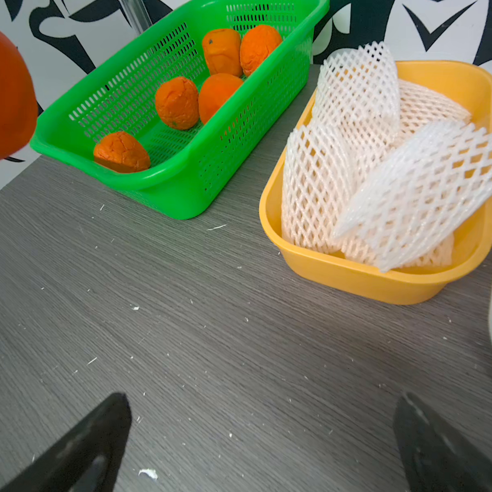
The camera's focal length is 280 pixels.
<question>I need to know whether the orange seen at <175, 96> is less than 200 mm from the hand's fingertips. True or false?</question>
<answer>False</answer>
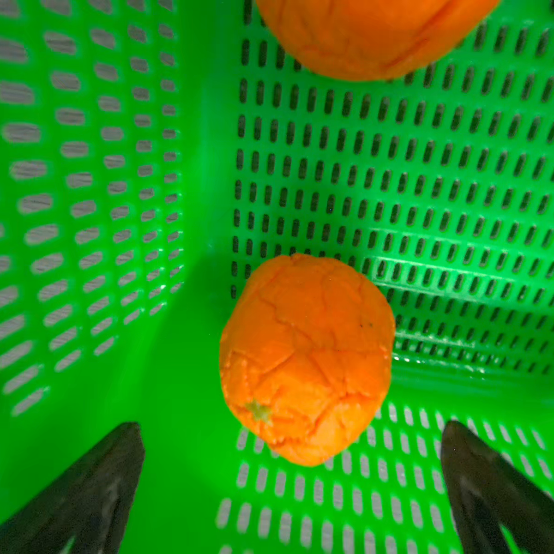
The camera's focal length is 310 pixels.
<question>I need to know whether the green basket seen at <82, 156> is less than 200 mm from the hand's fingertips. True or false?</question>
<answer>True</answer>
